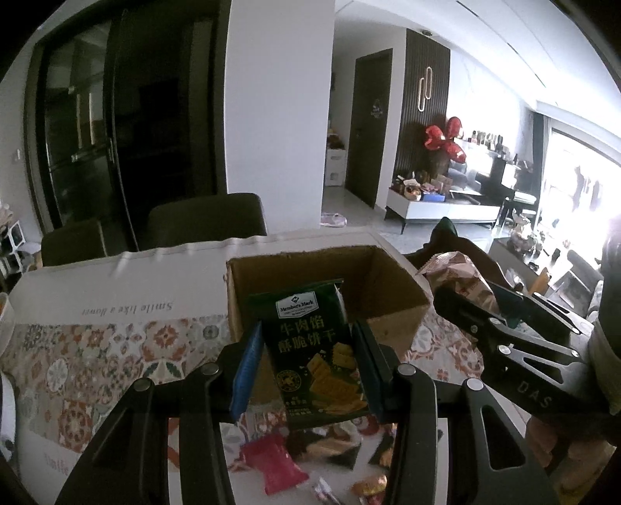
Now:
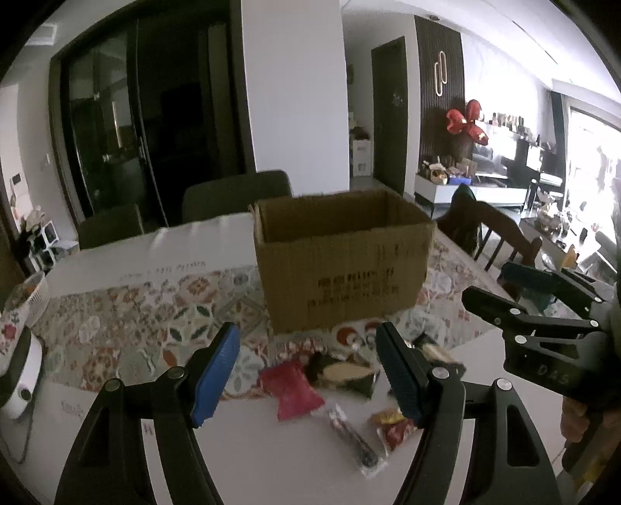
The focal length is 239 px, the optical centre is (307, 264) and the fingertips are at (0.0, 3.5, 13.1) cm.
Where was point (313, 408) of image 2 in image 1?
[299, 482]
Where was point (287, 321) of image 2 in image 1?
[264, 390]
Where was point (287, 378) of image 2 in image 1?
[270, 454]
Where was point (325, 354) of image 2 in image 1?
[306, 430]
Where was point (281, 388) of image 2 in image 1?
[265, 463]
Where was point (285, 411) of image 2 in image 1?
[271, 485]
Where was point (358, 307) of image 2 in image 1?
[338, 378]
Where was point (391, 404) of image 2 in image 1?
[372, 473]
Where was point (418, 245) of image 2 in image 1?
[410, 326]
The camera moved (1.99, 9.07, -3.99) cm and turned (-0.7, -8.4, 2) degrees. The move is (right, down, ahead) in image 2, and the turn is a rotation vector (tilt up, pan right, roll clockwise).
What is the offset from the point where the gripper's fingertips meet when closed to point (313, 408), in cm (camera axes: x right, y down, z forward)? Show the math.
Match in image 1: (299, 482)
Lens distortion: too large to triangulate
Depth by eye ≈ 23.5 cm
Right of the camera ≈ 0.7 cm
Down from the camera ≈ 16.3 cm
From the fingertips = (right, down, depth) - fingertips = (0.7, 16.3, 23.5) - (0.0, 3.5, 13.1) = (0.7, 12.8, 10.4) cm
Between the fingers? no
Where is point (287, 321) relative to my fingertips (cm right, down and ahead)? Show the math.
Match in image 1: (264, 390)
Lens distortion: too large to triangulate
Depth by eye ≈ 32.1 cm
Right of the camera ≈ -2.8 cm
Down from the camera ≈ 7.9 cm
From the fingertips = (right, down, depth) - fingertips = (-2.8, 7.9, 32.1) - (0.0, 3.5, 13.1) = (-2.8, 4.4, 19.0) cm
Between the fingers? no
